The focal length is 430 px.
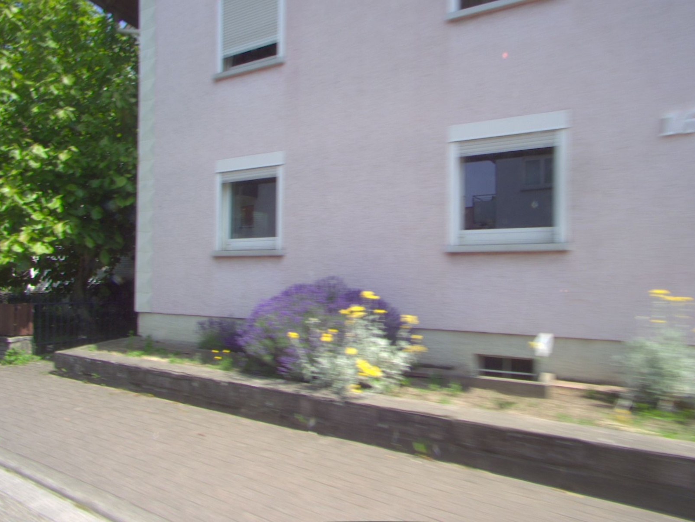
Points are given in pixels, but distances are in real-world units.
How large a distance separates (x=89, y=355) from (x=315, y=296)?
326 cm

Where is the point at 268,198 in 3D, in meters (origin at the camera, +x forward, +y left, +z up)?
(10.10, 1.83, 1.39)

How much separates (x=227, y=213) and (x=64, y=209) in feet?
9.41

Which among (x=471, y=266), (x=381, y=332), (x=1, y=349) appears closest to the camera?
(x=381, y=332)

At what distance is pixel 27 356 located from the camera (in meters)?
7.19

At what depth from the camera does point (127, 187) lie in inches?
301

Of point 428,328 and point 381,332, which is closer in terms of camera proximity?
point 381,332

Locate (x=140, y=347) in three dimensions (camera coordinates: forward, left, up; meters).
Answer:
(7.04, 3.29, -1.33)

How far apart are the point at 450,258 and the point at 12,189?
6.32 metres

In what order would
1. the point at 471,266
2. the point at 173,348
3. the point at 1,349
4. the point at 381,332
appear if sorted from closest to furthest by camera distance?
1. the point at 381,332
2. the point at 471,266
3. the point at 173,348
4. the point at 1,349

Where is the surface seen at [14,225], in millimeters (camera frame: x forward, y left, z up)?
(7227, 5321, 539)

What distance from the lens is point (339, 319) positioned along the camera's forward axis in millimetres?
4574

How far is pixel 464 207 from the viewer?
497 centimetres

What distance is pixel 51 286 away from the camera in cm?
1505

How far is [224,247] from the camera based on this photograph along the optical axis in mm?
6851

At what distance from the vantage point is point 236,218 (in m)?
7.16

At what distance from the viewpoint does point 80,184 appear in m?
7.88

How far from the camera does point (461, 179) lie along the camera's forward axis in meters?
5.08

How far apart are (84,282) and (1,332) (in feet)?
8.74

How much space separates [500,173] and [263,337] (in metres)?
5.56

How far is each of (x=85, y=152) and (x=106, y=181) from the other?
3.18 ft

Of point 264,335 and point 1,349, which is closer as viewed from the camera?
point 264,335

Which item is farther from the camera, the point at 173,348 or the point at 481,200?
the point at 481,200
